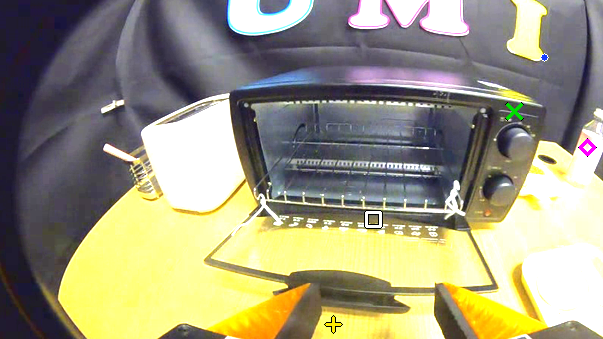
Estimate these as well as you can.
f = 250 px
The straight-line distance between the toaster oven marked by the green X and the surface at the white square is 8.2 inches.
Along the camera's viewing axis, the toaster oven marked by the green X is 6.5 inches out.
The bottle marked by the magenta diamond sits 9.2 inches from the camera.
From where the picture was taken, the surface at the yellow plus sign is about 7.3 inches away.
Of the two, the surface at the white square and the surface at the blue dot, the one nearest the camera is the surface at the white square.
